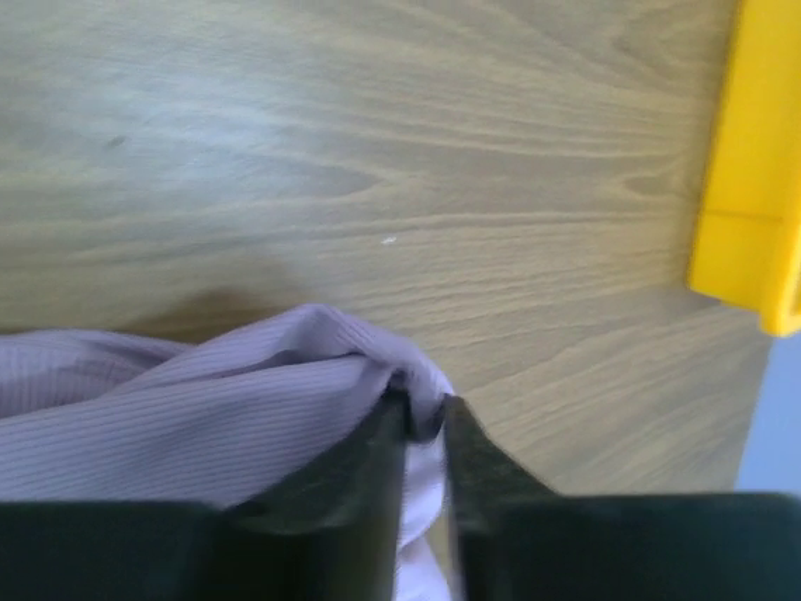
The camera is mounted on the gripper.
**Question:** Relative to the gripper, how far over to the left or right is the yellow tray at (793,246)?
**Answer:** right: 183mm

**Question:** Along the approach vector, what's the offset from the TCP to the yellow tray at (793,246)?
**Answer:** approximately 131mm

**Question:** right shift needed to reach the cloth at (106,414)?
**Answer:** no

